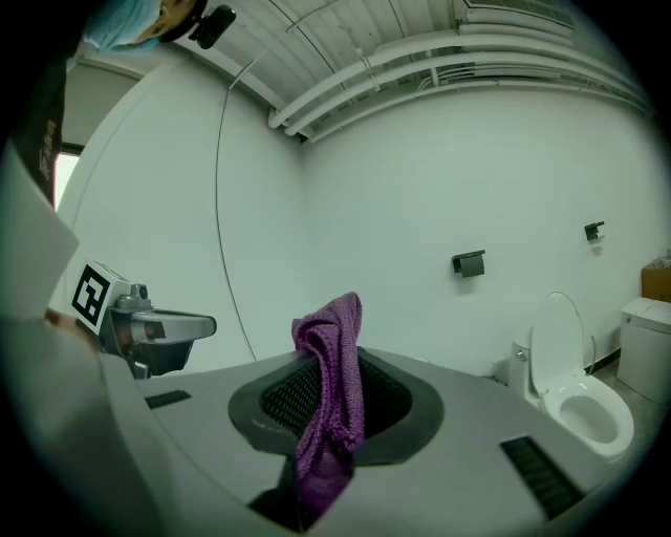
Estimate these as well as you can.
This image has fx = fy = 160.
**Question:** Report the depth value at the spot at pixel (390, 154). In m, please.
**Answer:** 1.050

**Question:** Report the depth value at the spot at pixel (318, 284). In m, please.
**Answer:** 1.337

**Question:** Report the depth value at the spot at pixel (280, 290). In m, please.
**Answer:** 1.005

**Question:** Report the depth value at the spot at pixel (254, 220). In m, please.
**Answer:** 0.918

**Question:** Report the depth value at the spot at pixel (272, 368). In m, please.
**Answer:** 0.075

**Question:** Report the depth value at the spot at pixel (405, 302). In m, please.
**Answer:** 0.993

